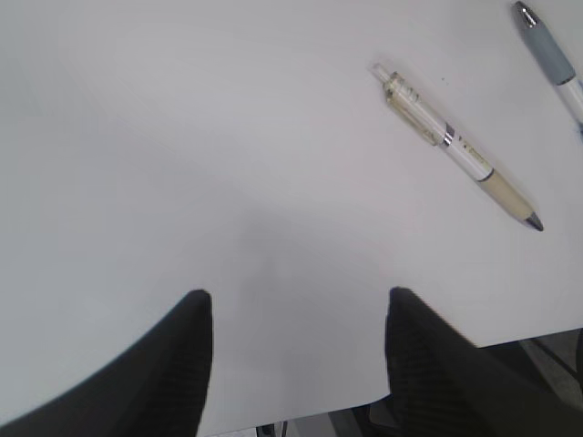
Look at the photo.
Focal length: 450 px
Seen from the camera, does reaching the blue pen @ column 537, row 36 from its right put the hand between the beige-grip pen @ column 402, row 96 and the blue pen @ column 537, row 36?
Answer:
no
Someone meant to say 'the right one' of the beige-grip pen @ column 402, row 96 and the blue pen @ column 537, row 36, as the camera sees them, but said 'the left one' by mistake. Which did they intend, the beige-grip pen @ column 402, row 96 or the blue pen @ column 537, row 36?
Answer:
the blue pen
